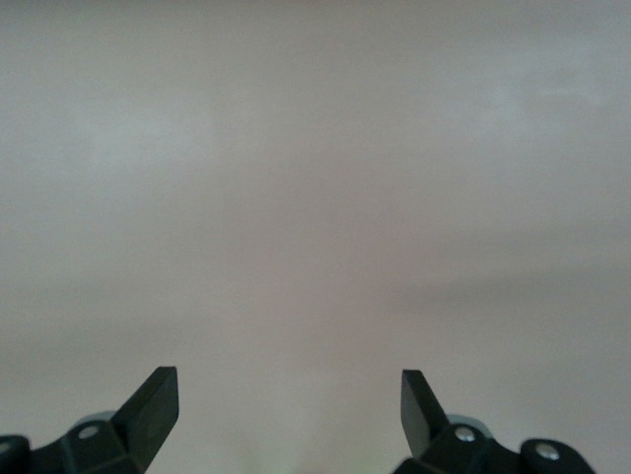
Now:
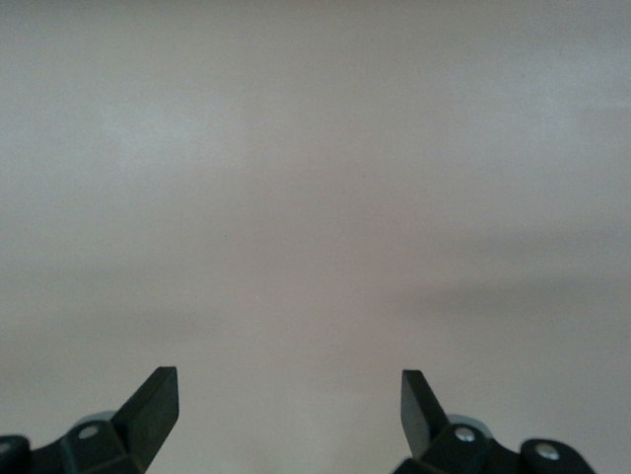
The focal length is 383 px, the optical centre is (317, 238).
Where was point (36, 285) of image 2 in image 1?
[15, 281]
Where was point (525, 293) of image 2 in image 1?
[481, 269]
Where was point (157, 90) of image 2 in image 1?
[126, 87]
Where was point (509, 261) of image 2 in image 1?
[465, 239]
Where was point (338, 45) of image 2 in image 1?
[298, 41]
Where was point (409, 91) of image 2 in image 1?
[366, 83]
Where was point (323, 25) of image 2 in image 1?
[283, 22]
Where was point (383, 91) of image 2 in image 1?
[341, 83]
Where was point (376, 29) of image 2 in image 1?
[332, 25]
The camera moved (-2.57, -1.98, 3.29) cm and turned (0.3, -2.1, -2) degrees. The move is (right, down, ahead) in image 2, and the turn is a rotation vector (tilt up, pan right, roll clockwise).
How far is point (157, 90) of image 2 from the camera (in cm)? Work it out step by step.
Match in image 1: (126, 87)
Lens distortion: small
With the camera's turn undone = (126, 87) rotated by (-0.3, 2.1, 2) degrees = (149, 86)
Parallax in x = 149 - 157 = -8 px, too small to triangulate
Estimated depth ≈ 52.7 cm
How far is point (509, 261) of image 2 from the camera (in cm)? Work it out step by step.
Match in image 1: (465, 239)
Lens distortion: small
With the camera's turn undone = (465, 239) rotated by (-0.3, 2.1, 2) degrees = (481, 247)
Parallax in x = 481 - 509 = -28 px
Pixels from centre = 481 - 317 = 164 px
Depth = (focal length × move right - pixels from centre × move ahead) / parallax = (383 × (-2.57) - 164 × 3.29) / (-28) = (-984.31 - 539.56) / (-28) = -1523.87 / (-28) = 54.4 cm
